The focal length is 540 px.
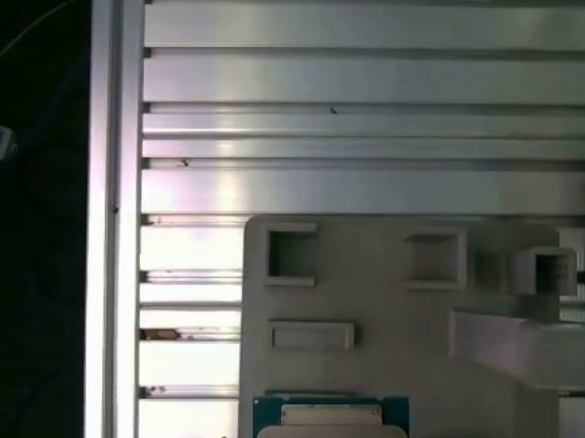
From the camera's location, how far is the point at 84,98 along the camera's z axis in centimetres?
124.0

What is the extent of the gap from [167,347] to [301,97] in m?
0.198

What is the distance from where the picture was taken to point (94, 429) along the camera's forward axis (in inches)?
13.88

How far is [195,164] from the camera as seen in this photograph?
0.383 metres

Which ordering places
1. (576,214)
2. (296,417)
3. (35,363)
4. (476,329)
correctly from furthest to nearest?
(35,363) → (576,214) → (476,329) → (296,417)

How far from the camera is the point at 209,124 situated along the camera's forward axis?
38.2 centimetres

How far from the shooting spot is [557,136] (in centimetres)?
38.1

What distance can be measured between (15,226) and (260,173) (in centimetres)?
101.7

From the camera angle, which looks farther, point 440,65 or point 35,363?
point 35,363

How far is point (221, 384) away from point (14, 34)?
1.205 metres

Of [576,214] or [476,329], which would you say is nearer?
[476,329]

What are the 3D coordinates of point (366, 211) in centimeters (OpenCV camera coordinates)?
(5.1, -0.5, 37.2)

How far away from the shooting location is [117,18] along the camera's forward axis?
15.55 inches

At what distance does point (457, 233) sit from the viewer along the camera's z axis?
32.7 centimetres

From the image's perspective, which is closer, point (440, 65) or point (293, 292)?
point (293, 292)

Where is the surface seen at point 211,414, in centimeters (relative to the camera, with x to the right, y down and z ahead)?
(-5.5, 13.4, 35.6)

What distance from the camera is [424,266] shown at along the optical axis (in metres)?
0.361

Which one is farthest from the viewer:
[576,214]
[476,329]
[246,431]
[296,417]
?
[576,214]

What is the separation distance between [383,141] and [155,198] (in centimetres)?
16.5

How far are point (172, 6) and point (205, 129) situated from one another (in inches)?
3.64

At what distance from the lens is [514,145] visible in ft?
1.242

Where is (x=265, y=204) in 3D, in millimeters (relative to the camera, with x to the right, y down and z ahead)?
(-19, -9, 373)

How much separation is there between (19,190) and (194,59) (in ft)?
3.231
